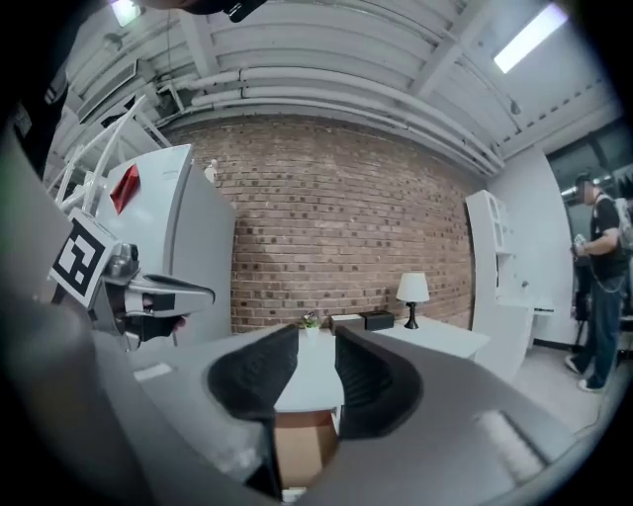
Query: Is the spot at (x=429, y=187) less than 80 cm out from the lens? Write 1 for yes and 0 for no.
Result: 0
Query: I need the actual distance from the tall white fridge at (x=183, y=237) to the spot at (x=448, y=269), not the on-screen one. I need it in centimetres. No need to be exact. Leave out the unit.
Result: 190
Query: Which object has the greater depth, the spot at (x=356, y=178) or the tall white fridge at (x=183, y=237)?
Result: spot at (x=356, y=178)
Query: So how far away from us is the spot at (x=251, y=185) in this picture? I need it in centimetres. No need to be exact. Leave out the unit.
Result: 97
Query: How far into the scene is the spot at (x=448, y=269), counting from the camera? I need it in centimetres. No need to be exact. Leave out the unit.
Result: 118
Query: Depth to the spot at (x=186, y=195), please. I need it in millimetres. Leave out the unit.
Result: 382
